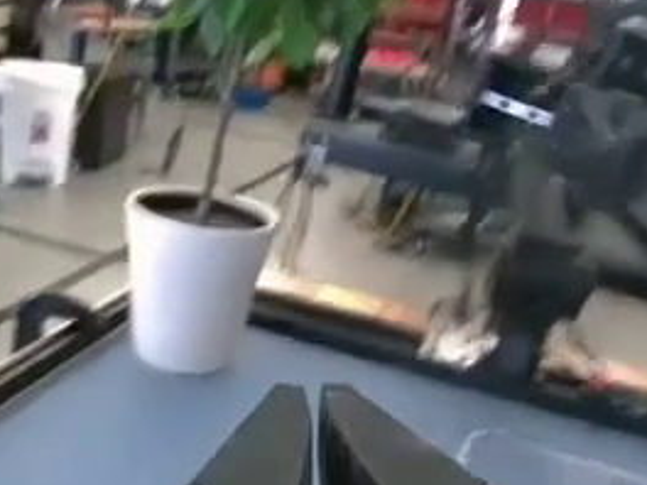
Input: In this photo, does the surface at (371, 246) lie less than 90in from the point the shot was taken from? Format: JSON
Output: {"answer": false}
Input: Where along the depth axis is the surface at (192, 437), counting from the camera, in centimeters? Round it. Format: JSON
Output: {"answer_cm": 59}
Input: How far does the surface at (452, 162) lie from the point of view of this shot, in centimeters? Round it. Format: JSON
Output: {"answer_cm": 117}
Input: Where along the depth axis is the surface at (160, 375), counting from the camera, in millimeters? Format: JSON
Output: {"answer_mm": 676}
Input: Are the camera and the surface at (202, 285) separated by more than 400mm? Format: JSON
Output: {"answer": true}
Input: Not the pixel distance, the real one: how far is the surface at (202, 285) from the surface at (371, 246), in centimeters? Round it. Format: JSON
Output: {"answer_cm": 348}
